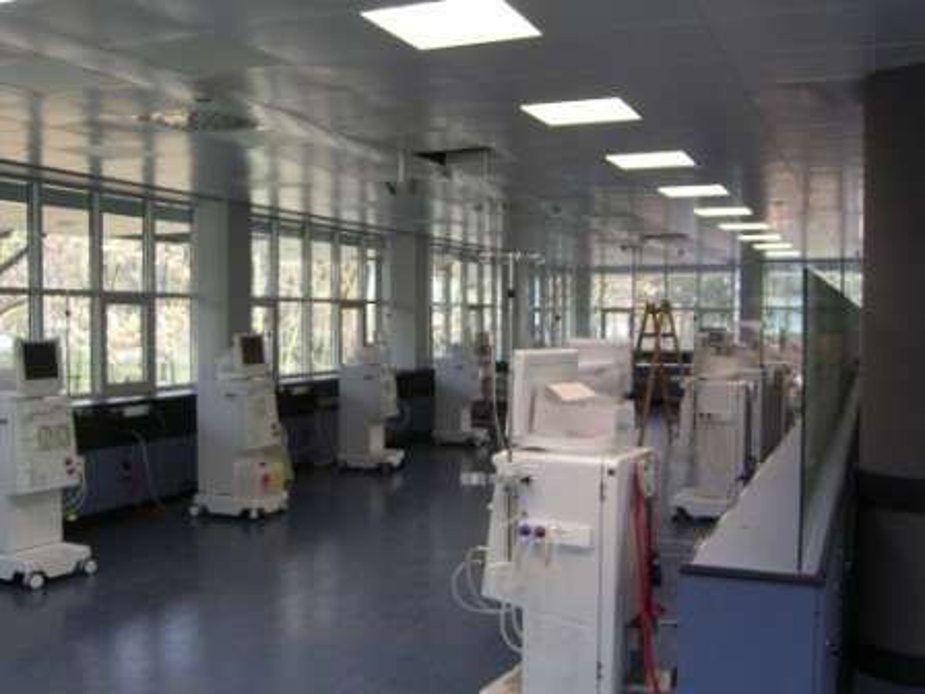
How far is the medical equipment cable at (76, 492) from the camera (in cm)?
624.0
